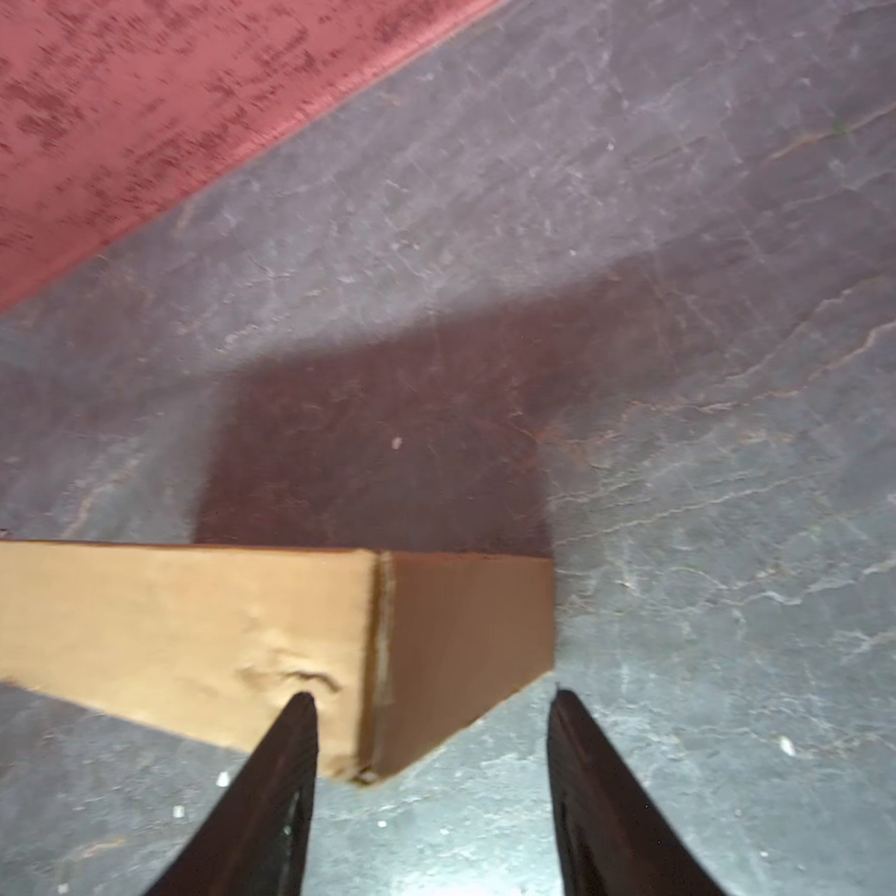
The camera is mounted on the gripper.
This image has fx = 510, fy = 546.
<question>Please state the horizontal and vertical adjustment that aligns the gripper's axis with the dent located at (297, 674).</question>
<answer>Left: 3.1 cm and down: 2.2 cm.</answer>
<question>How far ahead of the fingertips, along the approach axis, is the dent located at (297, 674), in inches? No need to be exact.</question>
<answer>1 inch.</answer>
